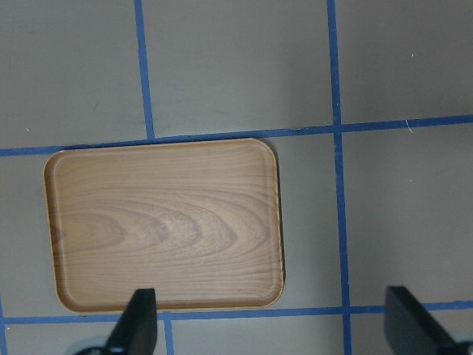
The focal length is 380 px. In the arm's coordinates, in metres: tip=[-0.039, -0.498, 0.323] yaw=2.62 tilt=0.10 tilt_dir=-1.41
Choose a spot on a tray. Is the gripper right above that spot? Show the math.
Tray: at (176, 219)
Where the gripper would land: (266, 195)
Gap right in the image ≈ -0.121 m
Gap up in the image ≈ -0.030 m
Image right, in the arm's axes = (cos(yaw), sin(yaw)) = (cos(2.62), sin(2.62)) = (-0.867, 0.498)
Image up, in the arm's axes = (-sin(yaw), cos(yaw)) = (-0.498, -0.867)
Move = gap right · image right + gap up · image up = -0.121 · (-0.867, 0.498) + (-0.030) · (-0.498, -0.867) = (0.120, -0.034) m
Goal = tip + move = (-0.039, -0.498) + (0.120, -0.034) = (0.081, -0.532) m
Distance to move = √(0.120² + (-0.034)²) = 0.125 m
Lined up (within 0.02 m)? 0.125 ≥ 0.02, so no
